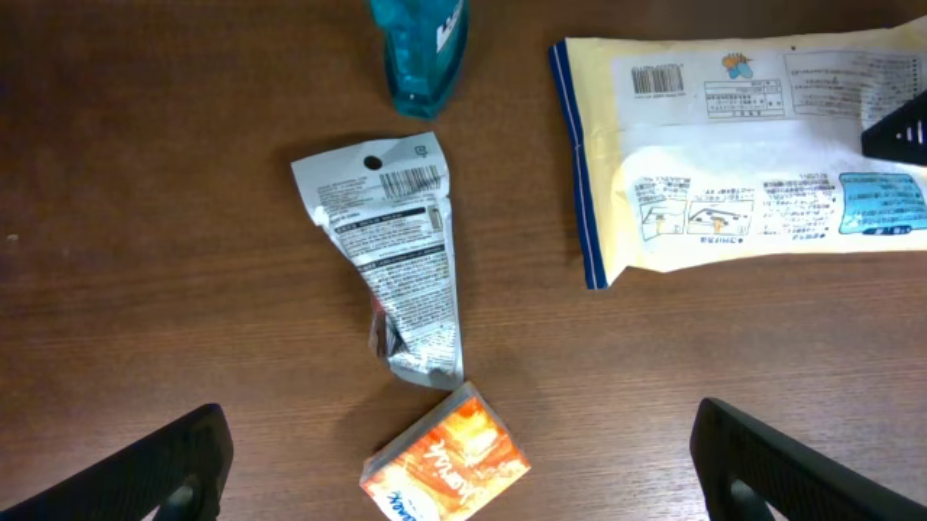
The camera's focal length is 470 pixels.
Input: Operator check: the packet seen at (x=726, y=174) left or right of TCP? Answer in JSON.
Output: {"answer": "right"}
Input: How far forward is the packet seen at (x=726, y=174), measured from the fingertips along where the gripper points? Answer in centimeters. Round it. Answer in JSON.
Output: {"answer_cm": 16}
